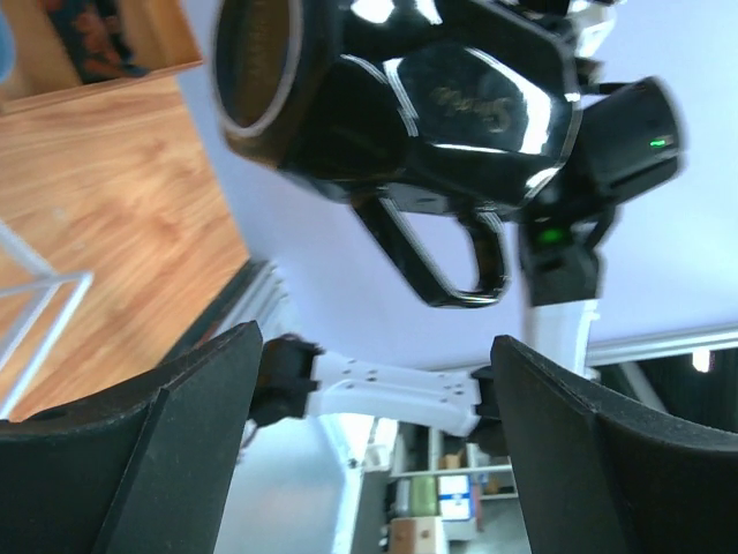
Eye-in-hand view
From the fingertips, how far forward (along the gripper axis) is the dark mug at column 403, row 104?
3.0 centimetres

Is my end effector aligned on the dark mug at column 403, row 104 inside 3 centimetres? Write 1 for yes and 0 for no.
0

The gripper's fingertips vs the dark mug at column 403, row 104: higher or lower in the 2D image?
lower

